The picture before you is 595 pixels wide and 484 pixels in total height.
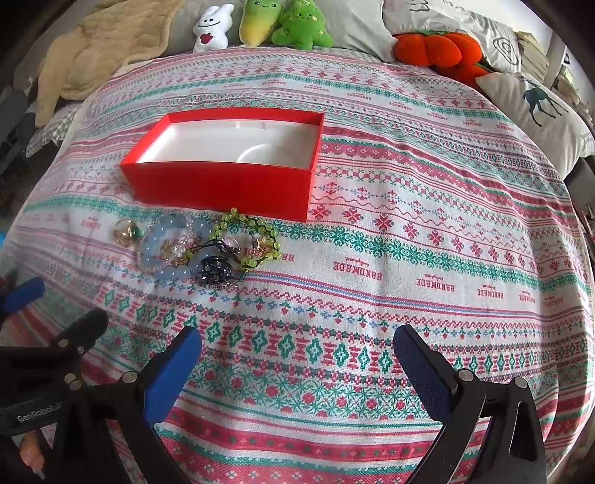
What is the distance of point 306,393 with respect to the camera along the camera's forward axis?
122 mm

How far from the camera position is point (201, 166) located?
0.15m

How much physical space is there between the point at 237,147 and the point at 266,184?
0.07 meters

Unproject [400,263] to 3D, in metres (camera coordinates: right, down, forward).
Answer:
(0.084, 0.001, 0.176)

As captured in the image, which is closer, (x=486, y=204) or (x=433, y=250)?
(x=433, y=250)

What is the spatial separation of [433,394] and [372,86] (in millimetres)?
429

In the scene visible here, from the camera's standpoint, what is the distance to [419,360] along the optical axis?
0.252 feet

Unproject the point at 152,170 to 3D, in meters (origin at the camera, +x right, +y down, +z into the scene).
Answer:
(-0.123, -0.077, 0.154)

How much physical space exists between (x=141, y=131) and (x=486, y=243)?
18.74 inches

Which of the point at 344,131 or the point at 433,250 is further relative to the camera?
the point at 344,131

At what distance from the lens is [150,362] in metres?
0.07

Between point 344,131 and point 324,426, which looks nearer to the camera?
point 324,426

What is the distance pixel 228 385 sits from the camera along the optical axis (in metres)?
0.12

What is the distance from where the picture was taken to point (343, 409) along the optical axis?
4.75 inches

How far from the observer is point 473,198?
0.22 metres

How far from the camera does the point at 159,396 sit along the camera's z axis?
60 mm

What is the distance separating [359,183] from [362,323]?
134mm
